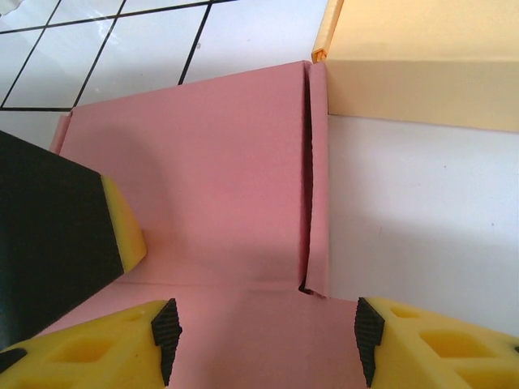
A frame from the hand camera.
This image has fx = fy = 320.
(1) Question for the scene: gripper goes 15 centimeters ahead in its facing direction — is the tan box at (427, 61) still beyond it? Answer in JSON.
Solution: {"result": false}
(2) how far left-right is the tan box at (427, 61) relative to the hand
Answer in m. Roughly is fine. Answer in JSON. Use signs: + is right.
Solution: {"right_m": 0.06}
